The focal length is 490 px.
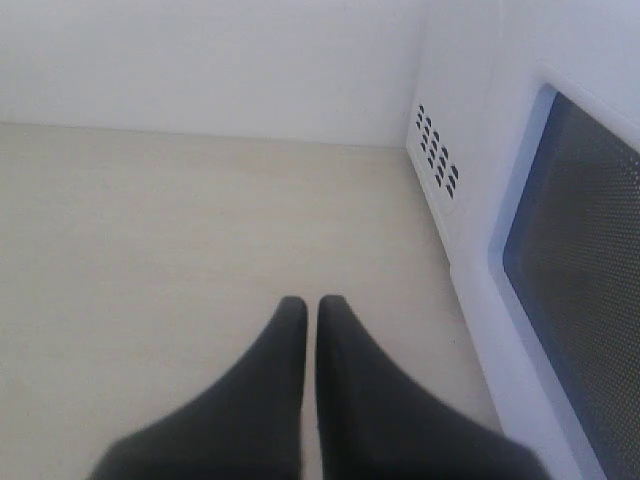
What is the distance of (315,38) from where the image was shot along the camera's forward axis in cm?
57.6

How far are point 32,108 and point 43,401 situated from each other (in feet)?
1.481

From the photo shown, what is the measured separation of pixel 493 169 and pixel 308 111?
332 millimetres

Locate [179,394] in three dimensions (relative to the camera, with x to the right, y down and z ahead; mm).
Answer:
(-88, 112, 315)

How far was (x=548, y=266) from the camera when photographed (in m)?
0.283

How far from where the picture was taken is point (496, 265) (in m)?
0.341

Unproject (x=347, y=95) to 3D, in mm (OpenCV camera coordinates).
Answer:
(37, -153, 616)

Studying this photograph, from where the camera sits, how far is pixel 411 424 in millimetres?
64

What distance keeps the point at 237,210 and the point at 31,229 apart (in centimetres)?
18.7

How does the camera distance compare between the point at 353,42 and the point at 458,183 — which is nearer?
the point at 458,183

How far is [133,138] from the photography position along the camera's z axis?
2.085ft

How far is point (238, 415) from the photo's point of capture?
2.55 inches

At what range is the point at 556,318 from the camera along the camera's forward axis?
27.2cm

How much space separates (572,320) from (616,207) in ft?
0.216

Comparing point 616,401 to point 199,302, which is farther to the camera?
point 199,302

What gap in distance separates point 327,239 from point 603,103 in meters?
0.284

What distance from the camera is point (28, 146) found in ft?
1.962

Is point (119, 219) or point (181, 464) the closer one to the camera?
point (181, 464)

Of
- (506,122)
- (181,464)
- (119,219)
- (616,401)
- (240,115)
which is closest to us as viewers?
(181,464)

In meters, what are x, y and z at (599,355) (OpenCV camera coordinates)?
(0.134, 0.066, 0.237)

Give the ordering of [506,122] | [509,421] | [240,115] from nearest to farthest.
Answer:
[509,421]
[506,122]
[240,115]

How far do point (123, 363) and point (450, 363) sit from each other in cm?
22.5

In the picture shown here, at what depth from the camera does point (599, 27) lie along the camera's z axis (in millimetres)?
230
